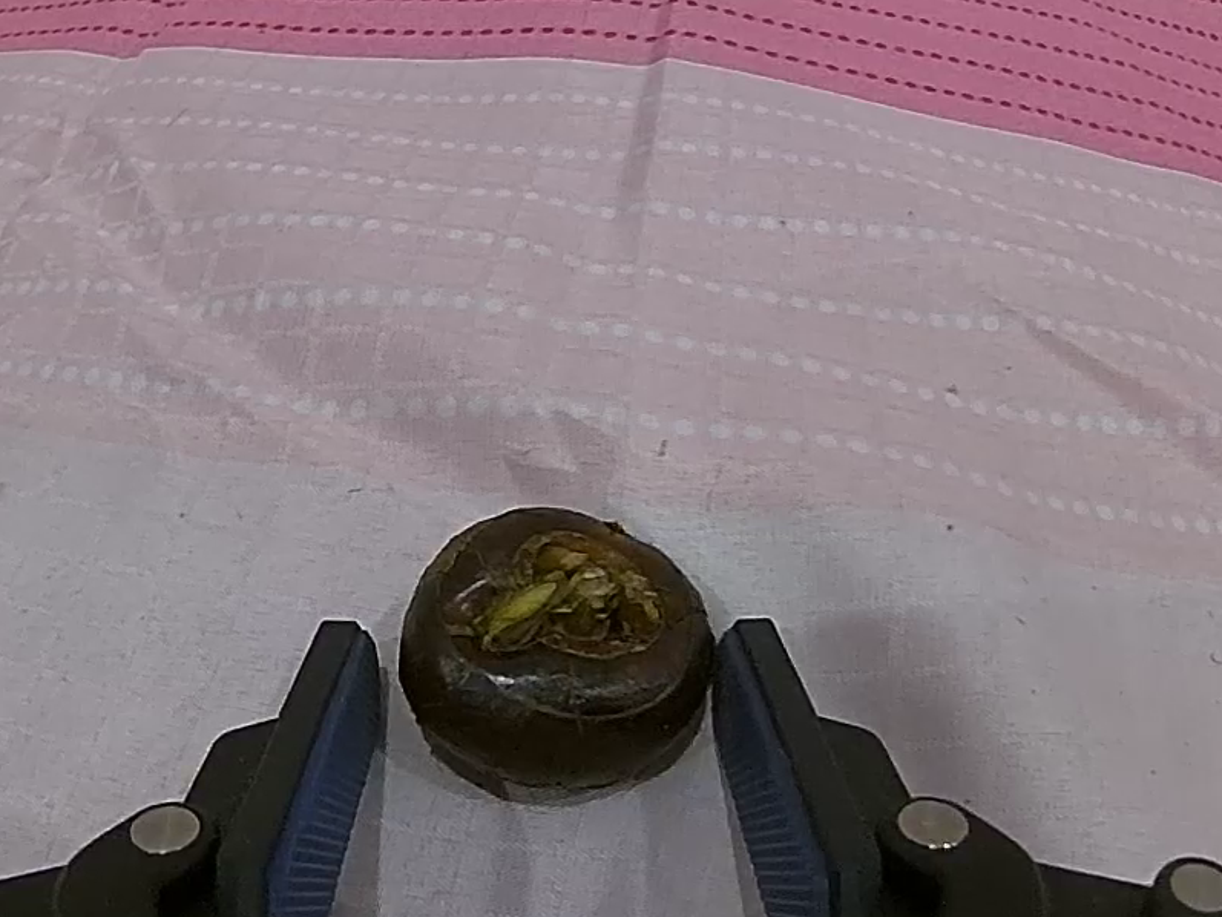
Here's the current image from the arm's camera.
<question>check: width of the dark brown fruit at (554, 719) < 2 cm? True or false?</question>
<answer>False.</answer>
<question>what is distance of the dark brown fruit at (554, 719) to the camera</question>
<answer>10.2 cm.</answer>
